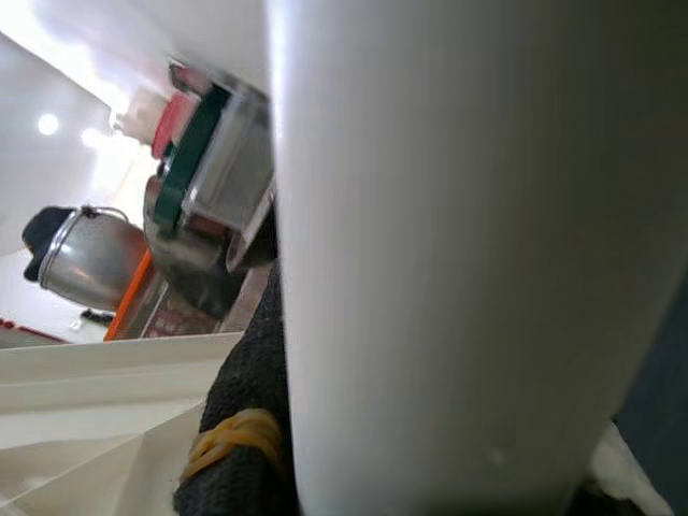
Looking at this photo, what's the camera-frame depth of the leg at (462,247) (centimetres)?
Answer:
I'd say 5.1 centimetres.
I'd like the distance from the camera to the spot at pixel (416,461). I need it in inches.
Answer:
Approximately 2.6 inches.
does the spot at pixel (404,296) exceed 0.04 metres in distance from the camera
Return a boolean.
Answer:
true
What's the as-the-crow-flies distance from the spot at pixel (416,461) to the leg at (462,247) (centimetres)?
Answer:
I'd say 3.6 centimetres.
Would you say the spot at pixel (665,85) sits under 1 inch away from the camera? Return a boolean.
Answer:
false
